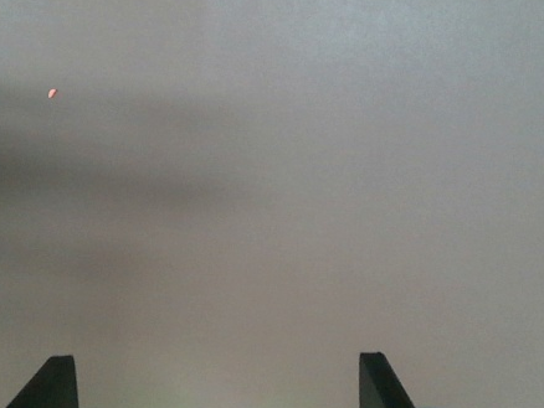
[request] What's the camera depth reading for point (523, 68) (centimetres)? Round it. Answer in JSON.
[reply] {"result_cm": 57}
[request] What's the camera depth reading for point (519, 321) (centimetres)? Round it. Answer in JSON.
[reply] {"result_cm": 67}
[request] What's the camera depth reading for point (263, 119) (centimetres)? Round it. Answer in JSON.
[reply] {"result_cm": 58}
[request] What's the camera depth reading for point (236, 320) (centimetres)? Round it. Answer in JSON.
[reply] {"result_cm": 67}
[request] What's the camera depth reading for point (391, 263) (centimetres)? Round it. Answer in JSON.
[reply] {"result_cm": 65}
